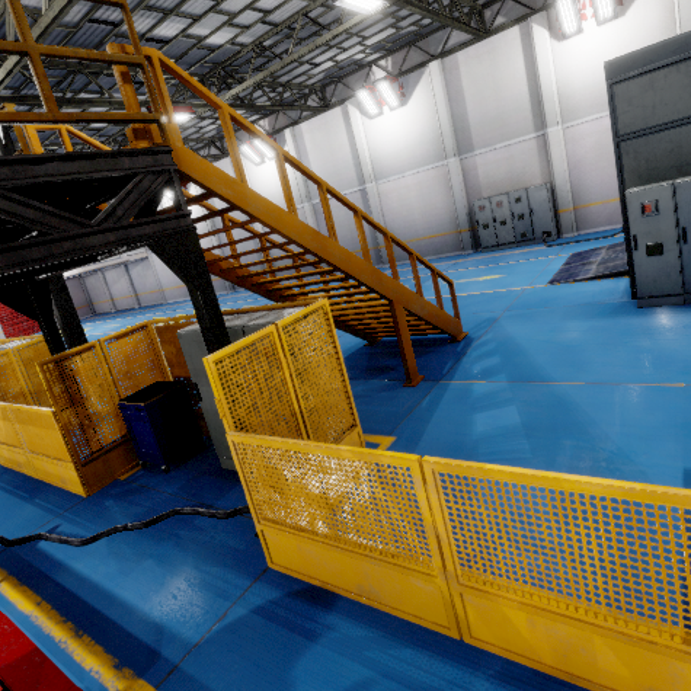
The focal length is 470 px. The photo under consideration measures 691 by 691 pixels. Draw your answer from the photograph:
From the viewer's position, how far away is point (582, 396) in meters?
6.66

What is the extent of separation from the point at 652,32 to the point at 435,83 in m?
7.15

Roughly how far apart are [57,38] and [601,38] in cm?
1696

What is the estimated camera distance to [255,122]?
24515 millimetres

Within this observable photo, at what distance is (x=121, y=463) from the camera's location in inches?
297

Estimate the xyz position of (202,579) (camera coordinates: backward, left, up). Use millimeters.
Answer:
(-4785, 1482, -2387)

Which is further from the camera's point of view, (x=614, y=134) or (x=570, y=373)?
(x=614, y=134)

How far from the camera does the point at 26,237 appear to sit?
6.31 metres

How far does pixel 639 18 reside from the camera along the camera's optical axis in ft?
50.7

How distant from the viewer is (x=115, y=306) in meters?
39.5

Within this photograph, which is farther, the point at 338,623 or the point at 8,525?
the point at 8,525

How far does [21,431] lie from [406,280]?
13985 millimetres

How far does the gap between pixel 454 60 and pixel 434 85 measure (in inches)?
43.9

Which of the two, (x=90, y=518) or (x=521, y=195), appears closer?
(x=90, y=518)

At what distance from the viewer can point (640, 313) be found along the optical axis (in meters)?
9.11

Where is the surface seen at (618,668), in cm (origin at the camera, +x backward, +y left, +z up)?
(-301, -159, -189)

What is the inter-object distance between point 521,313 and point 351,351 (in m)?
3.91

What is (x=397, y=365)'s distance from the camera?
9.46 meters

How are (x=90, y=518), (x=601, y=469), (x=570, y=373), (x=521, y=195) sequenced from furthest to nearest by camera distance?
(x=521, y=195) → (x=570, y=373) → (x=90, y=518) → (x=601, y=469)

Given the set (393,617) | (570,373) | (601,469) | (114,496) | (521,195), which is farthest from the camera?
(521,195)

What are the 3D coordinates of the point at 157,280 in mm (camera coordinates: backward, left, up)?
(-34366, 14505, 5104)

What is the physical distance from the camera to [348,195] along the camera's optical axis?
23.3 meters

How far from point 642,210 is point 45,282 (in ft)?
33.1
